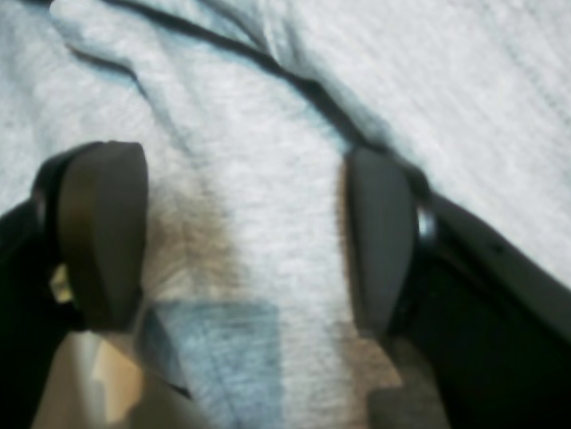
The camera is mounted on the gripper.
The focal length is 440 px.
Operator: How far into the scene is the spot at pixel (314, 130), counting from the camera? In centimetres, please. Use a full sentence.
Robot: From the viewpoint of this photo, the spot at pixel (314, 130) is 12.2 centimeters away.
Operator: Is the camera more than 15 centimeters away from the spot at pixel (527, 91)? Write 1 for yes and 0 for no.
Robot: 0
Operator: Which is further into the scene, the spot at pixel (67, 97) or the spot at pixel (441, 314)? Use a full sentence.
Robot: Of the spot at pixel (67, 97) and the spot at pixel (441, 314), the more distant from the viewpoint is the spot at pixel (67, 97).
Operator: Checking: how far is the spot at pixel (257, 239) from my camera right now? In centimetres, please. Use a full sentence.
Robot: In this image, the depth of the spot at pixel (257, 239) is roughly 11.4 centimeters.
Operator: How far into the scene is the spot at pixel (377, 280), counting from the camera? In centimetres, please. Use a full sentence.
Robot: The image puts the spot at pixel (377, 280) at a depth of 9.4 centimeters.
